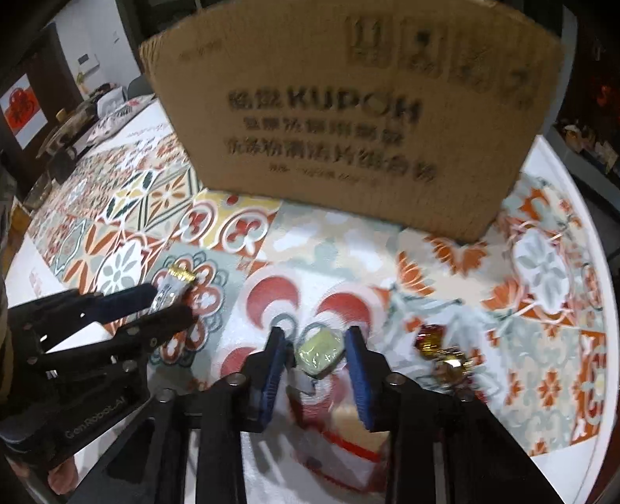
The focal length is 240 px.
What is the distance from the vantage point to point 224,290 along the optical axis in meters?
0.151

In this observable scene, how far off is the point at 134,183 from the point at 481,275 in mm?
389

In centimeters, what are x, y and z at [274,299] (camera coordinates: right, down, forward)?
(-2.2, 2.9, 14.4)

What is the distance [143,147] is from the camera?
31.9cm

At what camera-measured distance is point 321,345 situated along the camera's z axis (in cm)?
11.4

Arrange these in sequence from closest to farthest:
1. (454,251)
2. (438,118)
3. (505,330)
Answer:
(438,118), (505,330), (454,251)

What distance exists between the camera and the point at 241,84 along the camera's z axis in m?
0.103

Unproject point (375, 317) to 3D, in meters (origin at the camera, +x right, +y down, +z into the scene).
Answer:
(0.037, 0.037, 0.131)

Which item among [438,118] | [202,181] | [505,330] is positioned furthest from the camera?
[202,181]

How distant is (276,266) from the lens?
15.6cm

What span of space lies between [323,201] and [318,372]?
0.112 meters

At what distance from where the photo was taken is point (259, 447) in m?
0.097

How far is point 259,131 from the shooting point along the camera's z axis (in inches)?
5.12

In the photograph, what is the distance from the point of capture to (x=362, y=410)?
68 millimetres

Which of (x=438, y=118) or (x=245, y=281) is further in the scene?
(x=245, y=281)

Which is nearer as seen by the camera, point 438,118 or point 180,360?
point 438,118

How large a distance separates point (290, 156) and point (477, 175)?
0.107 meters

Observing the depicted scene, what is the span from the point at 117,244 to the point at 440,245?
0.296 meters

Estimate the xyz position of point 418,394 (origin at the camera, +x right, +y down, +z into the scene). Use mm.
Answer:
(35, 45, 62)

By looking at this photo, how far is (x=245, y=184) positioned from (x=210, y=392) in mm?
153

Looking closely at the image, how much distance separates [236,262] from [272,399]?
4.20 inches

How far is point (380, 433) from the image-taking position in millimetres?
94

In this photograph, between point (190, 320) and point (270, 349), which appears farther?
point (190, 320)
